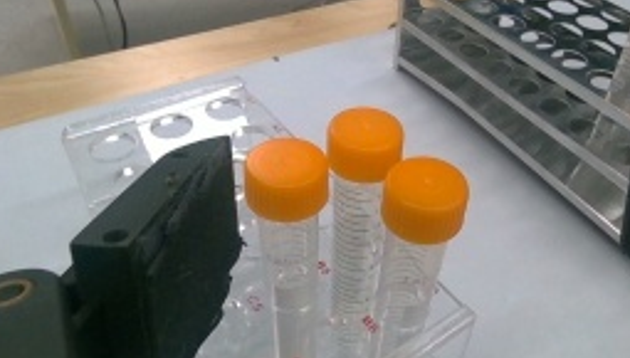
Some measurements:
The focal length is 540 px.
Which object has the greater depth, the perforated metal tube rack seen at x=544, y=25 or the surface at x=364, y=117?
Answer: Comparing the perforated metal tube rack seen at x=544, y=25 with the surface at x=364, y=117, the object at greater depth is the perforated metal tube rack seen at x=544, y=25.
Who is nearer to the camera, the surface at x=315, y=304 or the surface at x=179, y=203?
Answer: Between the surface at x=179, y=203 and the surface at x=315, y=304, the nearer to the camera turns out to be the surface at x=179, y=203.
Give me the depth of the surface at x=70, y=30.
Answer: The distance between the lens and the surface at x=70, y=30 is 154.0 cm.
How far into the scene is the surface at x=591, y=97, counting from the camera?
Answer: Measured from the camera, the surface at x=591, y=97 is 24.4 cm away.
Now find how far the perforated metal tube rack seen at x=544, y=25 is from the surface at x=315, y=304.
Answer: A straight line from the surface at x=315, y=304 to the perforated metal tube rack seen at x=544, y=25 would be 22.2 cm long.
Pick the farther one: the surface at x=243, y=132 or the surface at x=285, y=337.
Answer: Of the surface at x=243, y=132 and the surface at x=285, y=337, the more distant from the viewpoint is the surface at x=243, y=132.
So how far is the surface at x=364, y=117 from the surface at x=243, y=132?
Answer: distance from the surface at x=364, y=117 to the surface at x=243, y=132 is roughly 9.1 cm
